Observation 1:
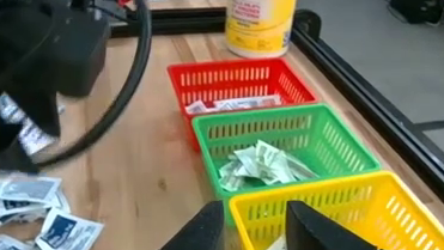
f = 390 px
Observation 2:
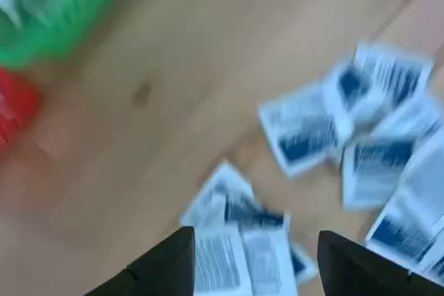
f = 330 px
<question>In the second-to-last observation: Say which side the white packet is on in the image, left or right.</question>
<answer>Left.</answer>
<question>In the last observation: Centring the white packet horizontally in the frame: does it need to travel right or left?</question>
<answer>Left.</answer>
